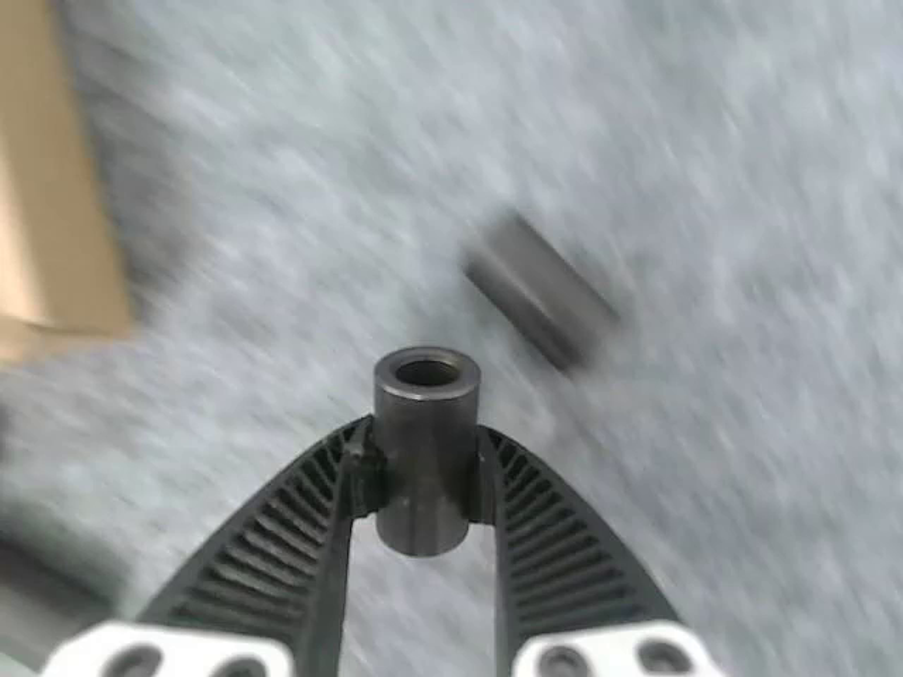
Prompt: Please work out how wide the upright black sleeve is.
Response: 1.8cm

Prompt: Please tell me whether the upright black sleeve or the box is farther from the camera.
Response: the box

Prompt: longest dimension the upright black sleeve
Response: 4.0cm

